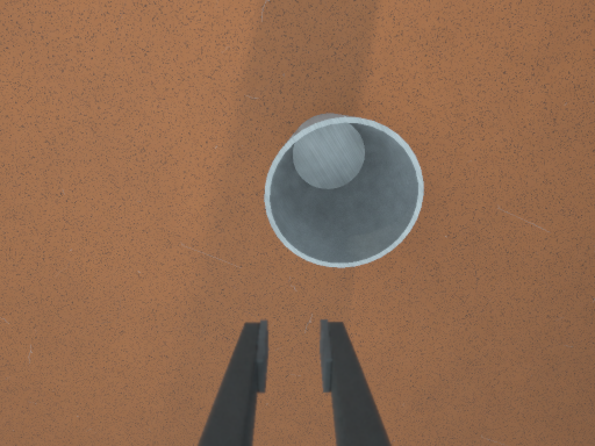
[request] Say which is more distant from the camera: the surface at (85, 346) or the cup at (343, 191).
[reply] the surface at (85, 346)
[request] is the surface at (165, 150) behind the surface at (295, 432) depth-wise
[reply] no
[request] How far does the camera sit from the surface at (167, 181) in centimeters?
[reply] 34.5 centimetres
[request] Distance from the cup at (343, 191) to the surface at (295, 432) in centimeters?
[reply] 28.8 centimetres
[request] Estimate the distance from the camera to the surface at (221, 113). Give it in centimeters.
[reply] 32.4 centimetres
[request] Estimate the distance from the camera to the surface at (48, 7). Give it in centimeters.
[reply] 29.4 centimetres
